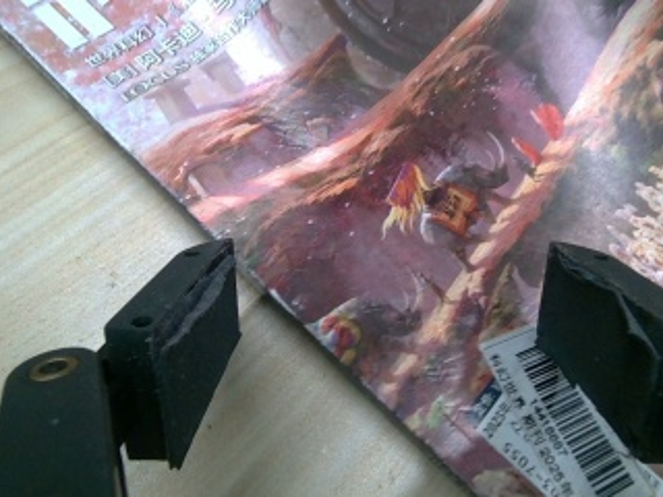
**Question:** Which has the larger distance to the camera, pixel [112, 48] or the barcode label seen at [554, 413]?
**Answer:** Pixel [112, 48].

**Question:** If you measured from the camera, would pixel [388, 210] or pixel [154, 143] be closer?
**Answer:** Pixel [388, 210].

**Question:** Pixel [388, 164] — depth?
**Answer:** Roughly 10.8cm.

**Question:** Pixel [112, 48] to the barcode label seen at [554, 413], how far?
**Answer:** Roughly 15.5cm.

